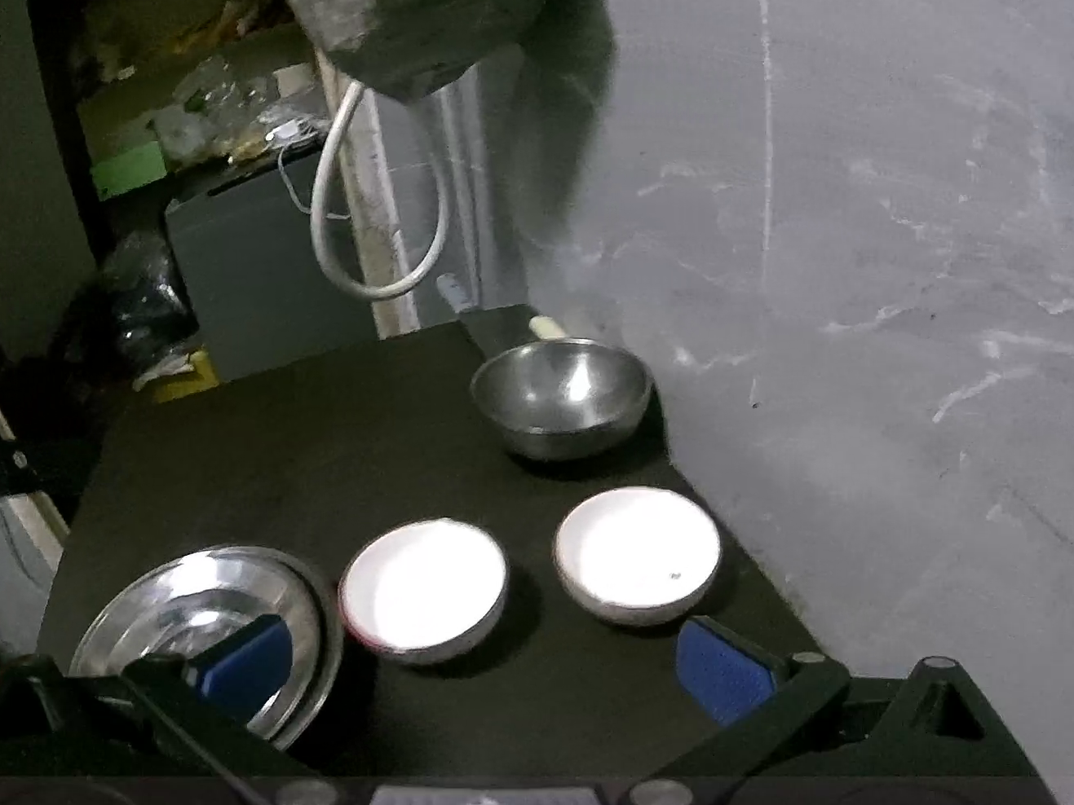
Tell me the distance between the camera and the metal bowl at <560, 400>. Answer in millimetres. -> 440
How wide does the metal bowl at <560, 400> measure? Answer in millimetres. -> 118
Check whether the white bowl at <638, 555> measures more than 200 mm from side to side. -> no
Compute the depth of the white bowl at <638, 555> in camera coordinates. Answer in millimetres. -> 332
